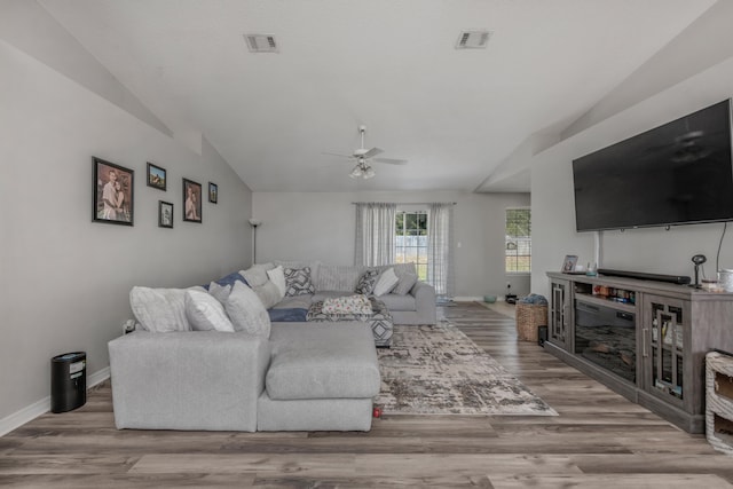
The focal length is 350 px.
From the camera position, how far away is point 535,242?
5.05m

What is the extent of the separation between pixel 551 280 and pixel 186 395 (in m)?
3.61

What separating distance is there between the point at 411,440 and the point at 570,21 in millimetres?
3359

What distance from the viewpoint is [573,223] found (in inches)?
167

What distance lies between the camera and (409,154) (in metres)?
5.59

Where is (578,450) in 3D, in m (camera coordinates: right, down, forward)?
(1.17, 1.14, 1.93)

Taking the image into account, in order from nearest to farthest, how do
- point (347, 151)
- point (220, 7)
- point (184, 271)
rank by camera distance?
point (220, 7), point (184, 271), point (347, 151)

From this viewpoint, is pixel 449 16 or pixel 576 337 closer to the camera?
pixel 449 16

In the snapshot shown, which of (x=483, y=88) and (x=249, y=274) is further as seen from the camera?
(x=249, y=274)

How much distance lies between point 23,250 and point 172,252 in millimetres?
1841

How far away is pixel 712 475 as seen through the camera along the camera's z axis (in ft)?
5.65

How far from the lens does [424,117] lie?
448cm

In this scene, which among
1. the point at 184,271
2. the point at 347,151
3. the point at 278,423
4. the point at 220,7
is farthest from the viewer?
the point at 347,151

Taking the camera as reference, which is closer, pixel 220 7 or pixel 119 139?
pixel 220 7

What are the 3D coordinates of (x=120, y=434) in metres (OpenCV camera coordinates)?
(-1.46, 1.13, 2.08)

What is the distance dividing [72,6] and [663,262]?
5190mm

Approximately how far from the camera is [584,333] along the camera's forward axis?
3.23m

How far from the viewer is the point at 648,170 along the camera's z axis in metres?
2.84

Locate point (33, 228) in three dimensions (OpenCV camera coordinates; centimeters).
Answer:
(-228, -11, 239)

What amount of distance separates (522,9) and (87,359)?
448 cm

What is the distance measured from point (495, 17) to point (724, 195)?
2.05 metres

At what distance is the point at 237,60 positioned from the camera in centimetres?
336

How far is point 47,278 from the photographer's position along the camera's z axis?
2.50 m
